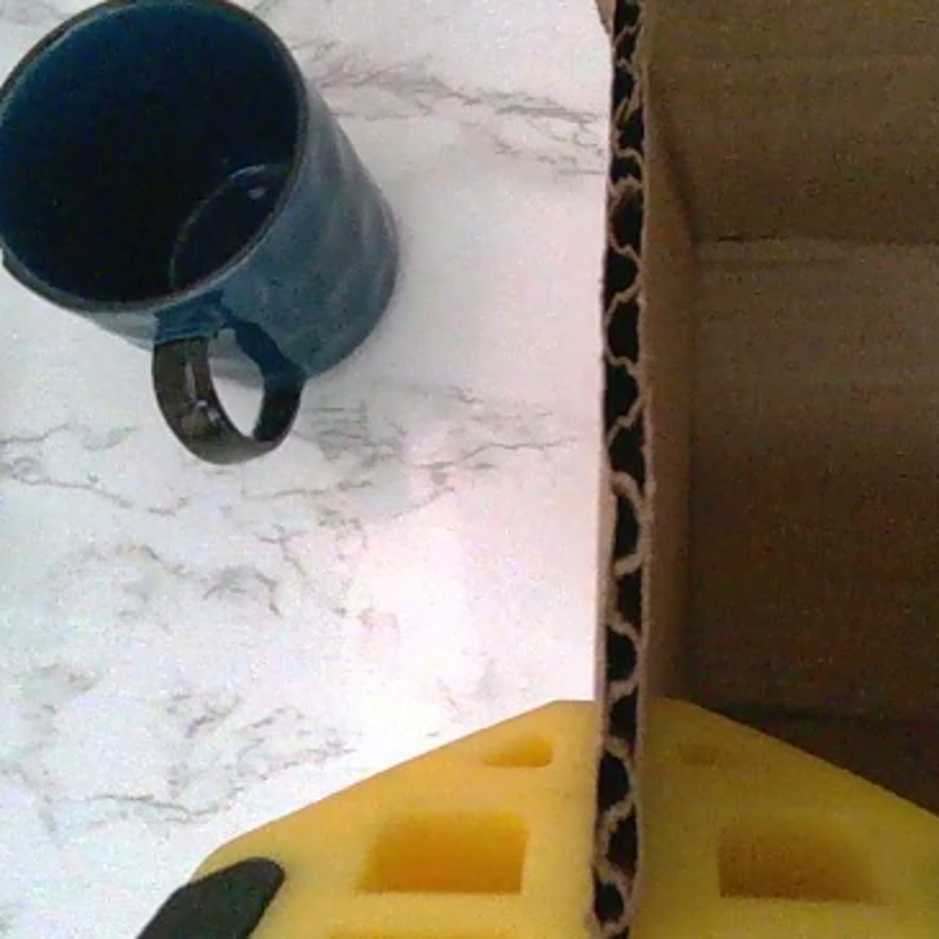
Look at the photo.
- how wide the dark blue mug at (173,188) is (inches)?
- 3.1 in
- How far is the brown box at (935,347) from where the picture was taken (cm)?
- 21.2 cm
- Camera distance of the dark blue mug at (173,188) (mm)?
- 322 mm
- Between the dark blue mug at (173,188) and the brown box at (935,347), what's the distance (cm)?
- 24.4 cm
